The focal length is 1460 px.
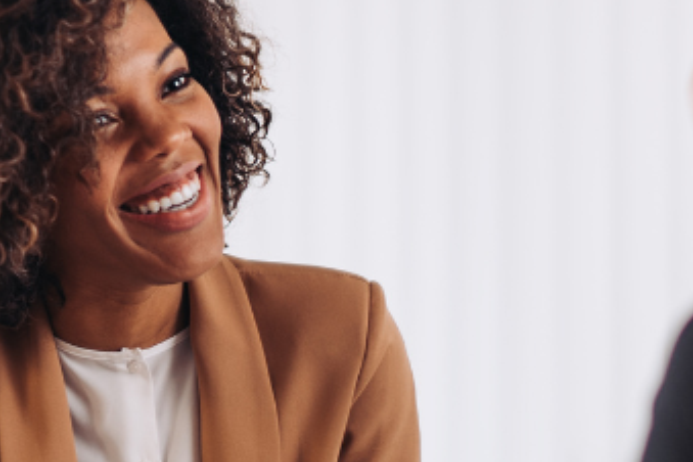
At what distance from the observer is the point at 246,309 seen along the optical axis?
1559 mm

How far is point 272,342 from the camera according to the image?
5.07 ft

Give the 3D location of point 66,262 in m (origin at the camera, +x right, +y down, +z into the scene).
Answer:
(-0.29, 0.03, 1.51)

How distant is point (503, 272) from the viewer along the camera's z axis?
341cm

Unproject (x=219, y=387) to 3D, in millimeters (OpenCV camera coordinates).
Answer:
(-129, 159, 1470)

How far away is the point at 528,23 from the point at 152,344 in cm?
207

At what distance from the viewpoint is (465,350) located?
3444 millimetres

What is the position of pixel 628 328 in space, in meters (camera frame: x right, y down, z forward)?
(0.63, 0.22, 3.27)

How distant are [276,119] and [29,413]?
2.33 metres

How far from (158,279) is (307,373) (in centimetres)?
18

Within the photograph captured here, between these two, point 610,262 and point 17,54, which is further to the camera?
point 610,262

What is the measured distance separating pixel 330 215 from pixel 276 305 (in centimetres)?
206

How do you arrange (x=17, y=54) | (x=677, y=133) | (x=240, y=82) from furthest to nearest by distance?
(x=677, y=133) → (x=240, y=82) → (x=17, y=54)

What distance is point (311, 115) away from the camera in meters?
3.67

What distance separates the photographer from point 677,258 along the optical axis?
10.6 ft

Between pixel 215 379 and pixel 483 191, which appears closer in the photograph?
pixel 215 379

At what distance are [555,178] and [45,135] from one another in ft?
6.76

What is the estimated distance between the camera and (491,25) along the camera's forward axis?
347 cm

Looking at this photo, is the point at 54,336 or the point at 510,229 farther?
the point at 510,229

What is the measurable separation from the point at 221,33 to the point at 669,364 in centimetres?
122

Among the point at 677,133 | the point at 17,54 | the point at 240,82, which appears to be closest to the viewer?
the point at 17,54

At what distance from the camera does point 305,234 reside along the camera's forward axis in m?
3.67

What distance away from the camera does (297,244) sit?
12.1 feet
